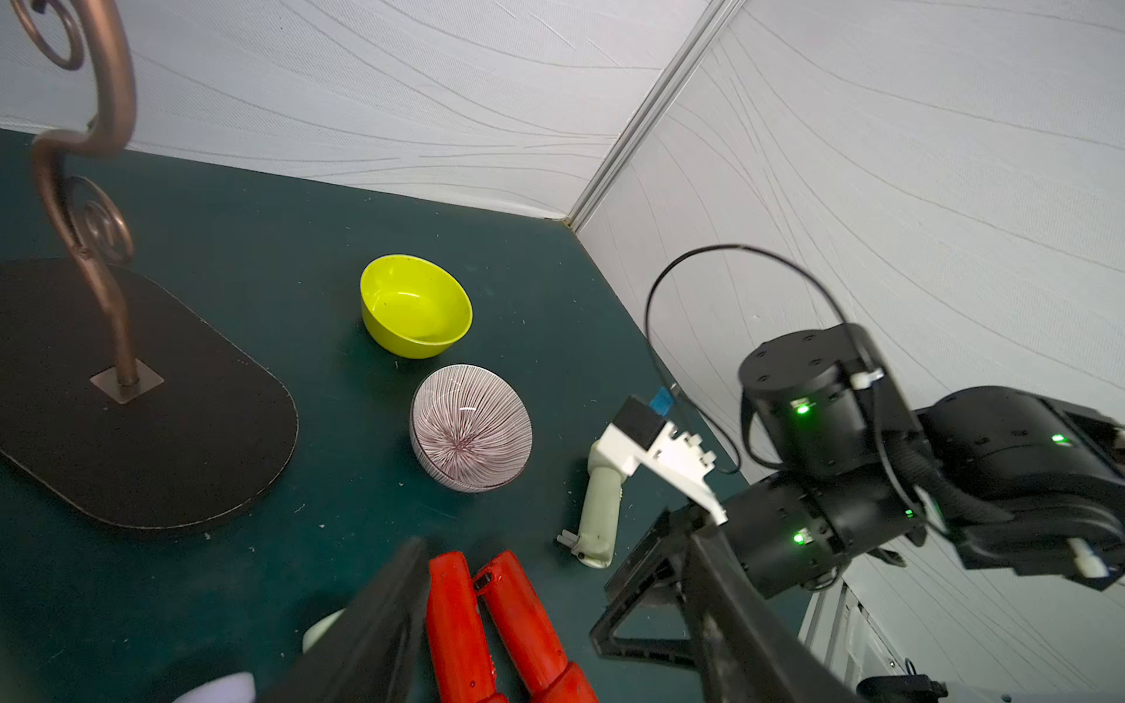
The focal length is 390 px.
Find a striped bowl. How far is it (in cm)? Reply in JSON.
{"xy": [470, 423], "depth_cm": 38.6}
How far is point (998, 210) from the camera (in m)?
0.465
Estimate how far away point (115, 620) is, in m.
0.208
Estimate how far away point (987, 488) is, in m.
0.179
